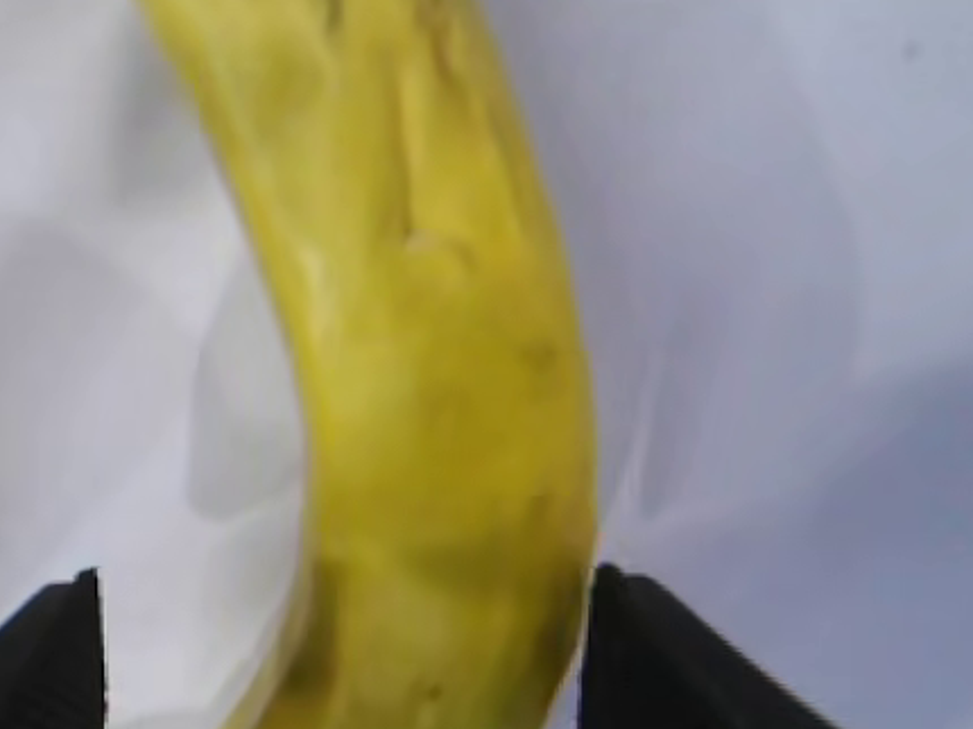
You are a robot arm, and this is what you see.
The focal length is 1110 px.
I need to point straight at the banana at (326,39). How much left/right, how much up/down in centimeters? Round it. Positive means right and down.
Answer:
(0, -6)
